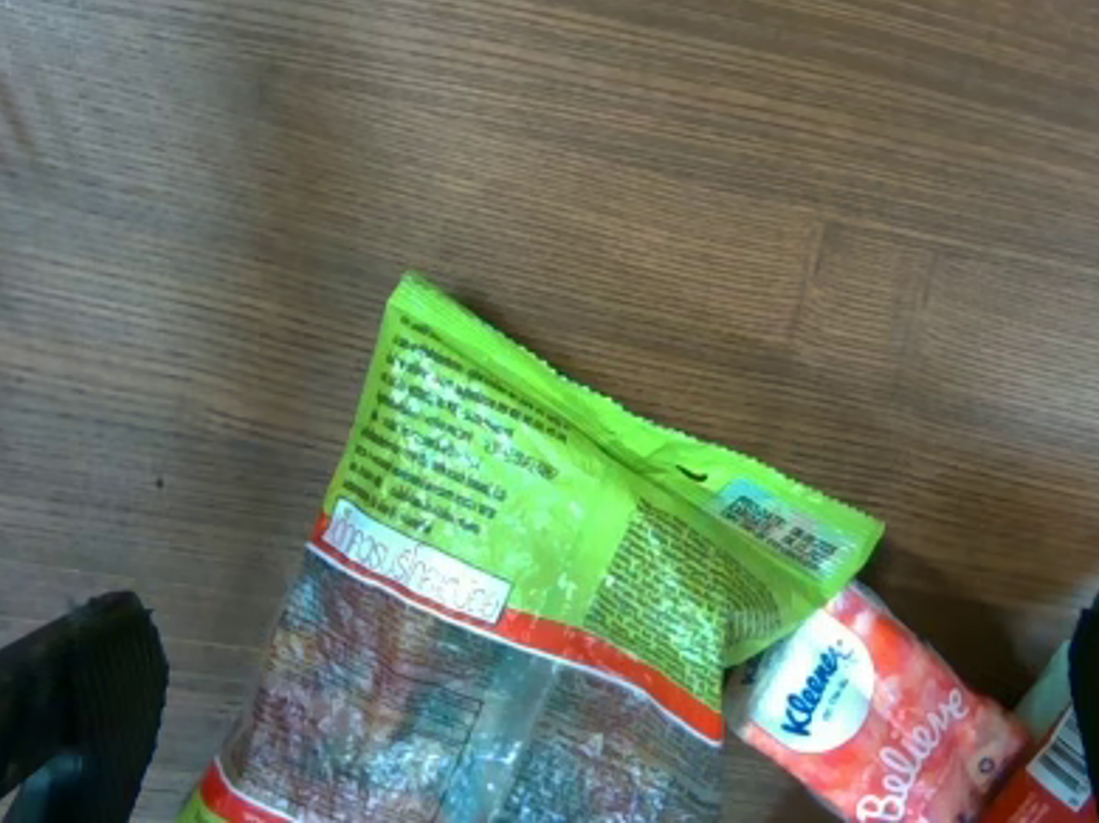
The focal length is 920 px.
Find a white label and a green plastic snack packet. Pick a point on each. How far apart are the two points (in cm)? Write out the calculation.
White label: at (404, 559), depth ≈ 22.3 cm
Green plastic snack packet: at (567, 556), depth ≈ 22.2 cm
Gap in the image plane ≈ 4.0 cm
Depth gap = 22.3 − 22.2 = 0.1 cm
Distance = √(gap in the image plane² + depth gap²) = √(4.0² + 0.1²) = 4.0 cm
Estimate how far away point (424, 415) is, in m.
0.224
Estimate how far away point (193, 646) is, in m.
0.247
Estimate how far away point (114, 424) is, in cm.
24.5
